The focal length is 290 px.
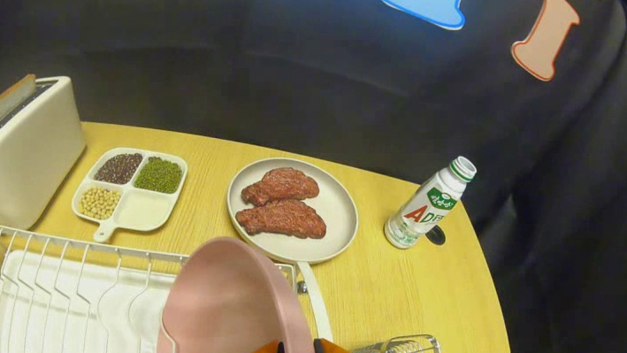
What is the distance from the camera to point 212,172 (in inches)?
18.14

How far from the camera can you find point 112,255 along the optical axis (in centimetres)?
28.5

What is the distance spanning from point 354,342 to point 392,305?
0.094 m

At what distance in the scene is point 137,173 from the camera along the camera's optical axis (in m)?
0.389

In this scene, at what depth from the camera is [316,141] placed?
1.878ft

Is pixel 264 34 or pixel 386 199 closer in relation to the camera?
pixel 264 34

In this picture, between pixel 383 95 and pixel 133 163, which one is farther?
pixel 383 95

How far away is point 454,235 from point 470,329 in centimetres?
23.4

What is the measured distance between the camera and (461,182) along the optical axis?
361mm

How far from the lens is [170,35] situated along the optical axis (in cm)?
39.6

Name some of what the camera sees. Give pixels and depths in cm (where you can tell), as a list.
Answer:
- pink plate (230, 314): 18.4 cm
- white wire dish rack (53, 323)

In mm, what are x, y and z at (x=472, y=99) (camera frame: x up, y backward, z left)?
(190, -500, -313)

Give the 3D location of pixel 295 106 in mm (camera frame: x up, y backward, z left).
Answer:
(148, -518, 31)

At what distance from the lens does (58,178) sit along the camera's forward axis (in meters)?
0.322

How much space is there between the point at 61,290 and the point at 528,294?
101.0cm

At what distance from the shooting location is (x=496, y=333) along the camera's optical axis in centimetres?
36.4

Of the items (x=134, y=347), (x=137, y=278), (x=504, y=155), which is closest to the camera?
(x=134, y=347)

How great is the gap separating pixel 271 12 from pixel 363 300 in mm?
517
